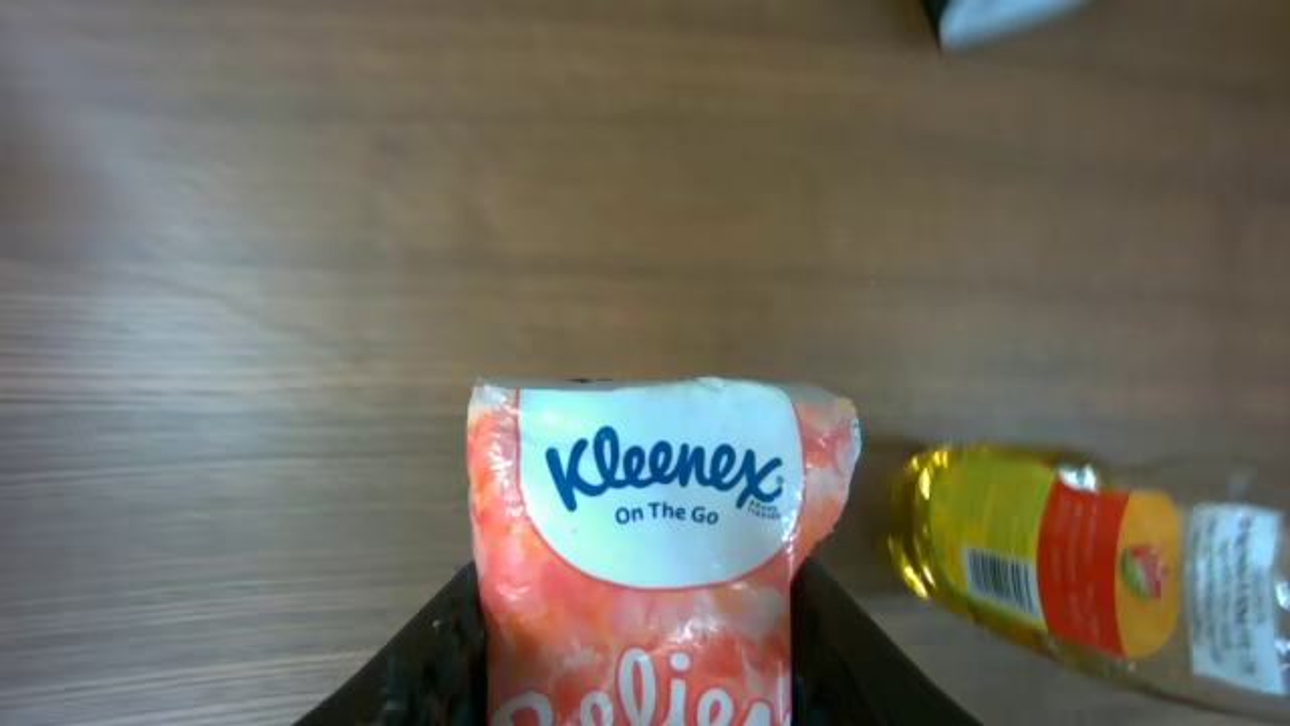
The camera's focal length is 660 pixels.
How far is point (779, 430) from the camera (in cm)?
8.6
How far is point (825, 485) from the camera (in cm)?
8.6
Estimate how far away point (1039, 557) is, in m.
0.185
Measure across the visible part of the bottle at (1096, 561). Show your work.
Actual span ≈ 5.5 cm
Opposite edges: (1083, 670), (1108, 468)
Span in pixels = sqrt((1108 - 1083)^2 + (670 - 468)^2) = 204 px
